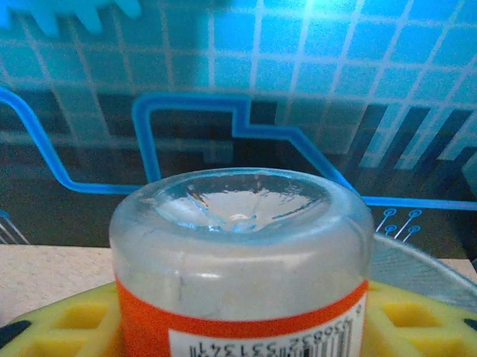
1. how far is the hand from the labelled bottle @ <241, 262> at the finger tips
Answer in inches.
Approx. 1.7 in.
